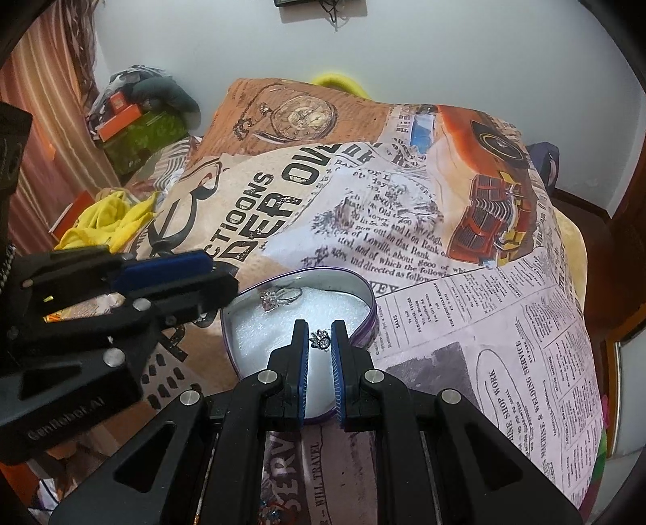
For this image, determine the depth of point (333, 317).
[1] 157mm
[2] 299mm
1

Would you say point (297, 143) sits under 910mm away from the camera?
[1] Yes
[2] No
1

In terms of depth, which comes first from the camera: point (405, 138) or point (217, 105)?
[1] point (405, 138)
[2] point (217, 105)
1

Length of the straight line joining point (217, 105) and point (470, 416)?
[1] 1698mm
[2] 6616mm
[3] 860mm
[4] 3351mm
1

